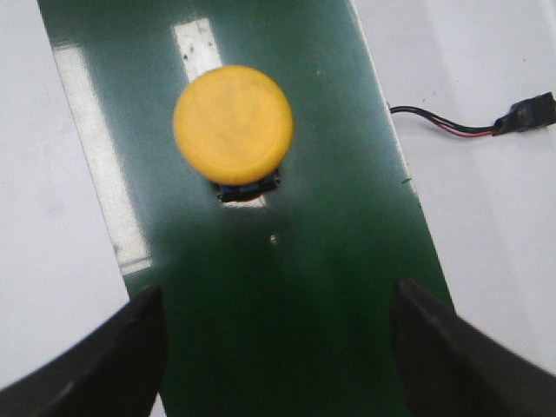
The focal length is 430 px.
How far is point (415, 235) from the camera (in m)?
0.211
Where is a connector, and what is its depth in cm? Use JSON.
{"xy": [532, 112], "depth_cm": 27.8}
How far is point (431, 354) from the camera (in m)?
0.091
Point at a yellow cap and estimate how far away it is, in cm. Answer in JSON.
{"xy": [232, 122], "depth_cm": 14.0}
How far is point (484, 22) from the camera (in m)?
0.291
